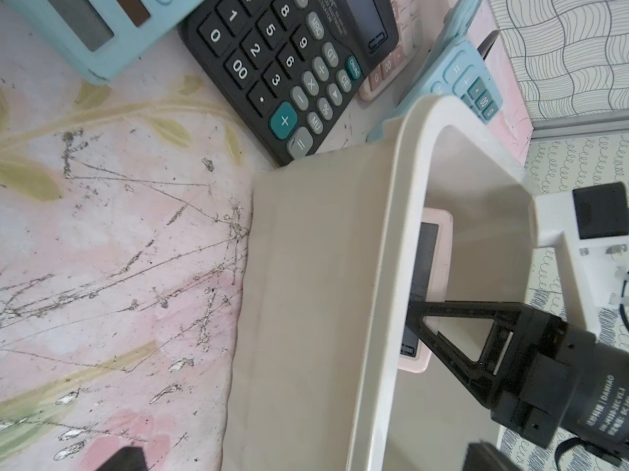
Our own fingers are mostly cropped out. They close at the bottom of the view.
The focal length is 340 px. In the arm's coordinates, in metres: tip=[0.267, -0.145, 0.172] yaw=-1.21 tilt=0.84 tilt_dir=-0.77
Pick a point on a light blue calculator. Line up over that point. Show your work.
Light blue calculator: pixel (102, 21)
Going straight down, the gripper lands at: (124, 336)
Offset right in the image: about -0.008 m
Offset up in the image: about 0.148 m
Image right, in the arm's axes = (cos(yaw), sin(yaw)) = (cos(-1.21), sin(-1.21)) = (0.353, -0.936)
Image up, in the arm's axes = (-sin(yaw), cos(yaw)) = (0.936, 0.353)
Move = offset right * image right + offset up * image up = -0.008 * (0.353, -0.936) + 0.148 * (0.936, 0.353) = (0.136, 0.060) m
New position = tip + move = (0.267, -0.145) + (0.136, 0.060) = (0.403, -0.085) m
Length of the move = sqrt(0.136^2 + 0.060^2) = 0.149 m
Lined up already (within 0.02 m)? 0.149 >= 0.02, so no
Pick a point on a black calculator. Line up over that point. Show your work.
Black calculator: pixel (283, 42)
Going straight down, the gripper lands at: (124, 336)
Offset right in the image: about 0.104 m
Offset up in the image: about 0.178 m
Image right, in the arm's axes = (cos(yaw), sin(yaw)) = (cos(-1.21), sin(-1.21)) = (0.353, -0.936)
Image up, in the arm's axes = (-sin(yaw), cos(yaw)) = (0.936, 0.353)
Move = offset right * image right + offset up * image up = 0.104 * (0.353, -0.936) + 0.178 * (0.936, 0.353) = (0.203, -0.035) m
New position = tip + move = (0.267, -0.145) + (0.203, -0.035) = (0.470, -0.180) m
Length of the move = sqrt(0.203^2 + (-0.035)^2) = 0.206 m
Lined up already (within 0.02 m)? 0.206 >= 0.02, so no
